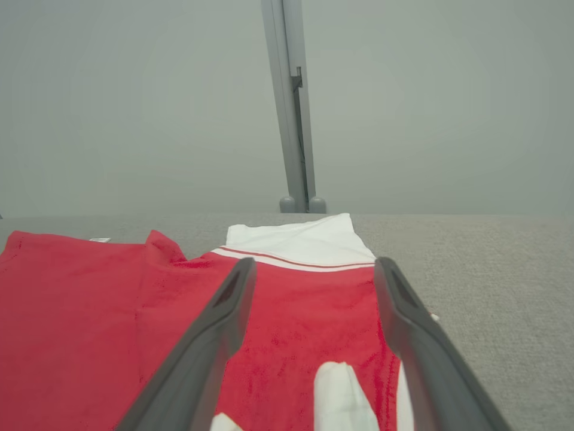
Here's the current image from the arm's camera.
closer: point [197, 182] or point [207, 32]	point [207, 32]
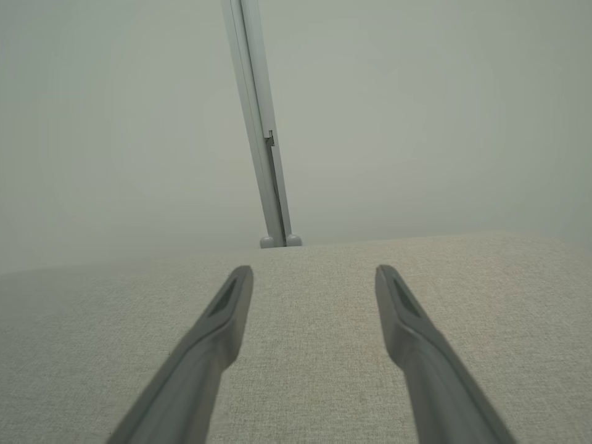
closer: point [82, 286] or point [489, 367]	point [489, 367]
